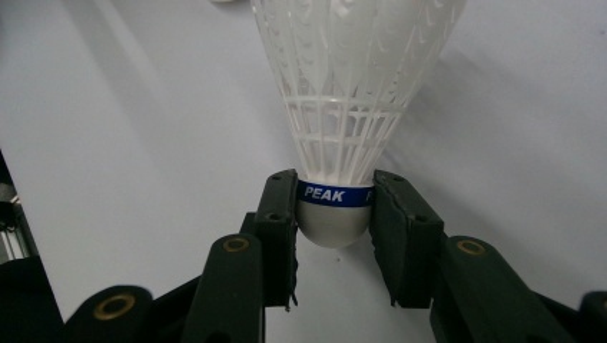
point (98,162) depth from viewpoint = 0.175 meters
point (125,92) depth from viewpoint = 0.180 meters
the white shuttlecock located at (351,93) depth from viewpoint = 0.069 meters
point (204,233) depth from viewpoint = 0.144 meters
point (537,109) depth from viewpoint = 0.113 meters
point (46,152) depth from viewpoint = 0.189 meters
